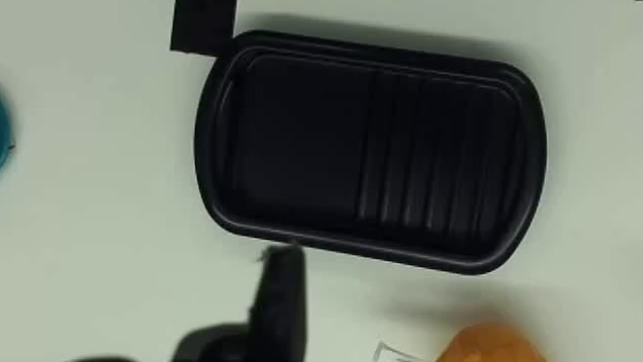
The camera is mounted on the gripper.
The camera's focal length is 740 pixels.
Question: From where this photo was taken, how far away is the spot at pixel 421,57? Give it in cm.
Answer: Close to 53.9 cm.

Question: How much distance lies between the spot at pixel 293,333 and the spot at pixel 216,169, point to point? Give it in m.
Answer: They're about 0.457 m apart.

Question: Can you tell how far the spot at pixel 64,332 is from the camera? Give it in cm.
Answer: 64.2 cm from the camera.

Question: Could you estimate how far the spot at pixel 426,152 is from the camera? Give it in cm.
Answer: It's about 55.3 cm away.

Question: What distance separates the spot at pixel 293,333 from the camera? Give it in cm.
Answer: It's 13.5 cm away.

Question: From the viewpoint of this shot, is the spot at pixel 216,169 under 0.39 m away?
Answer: No.

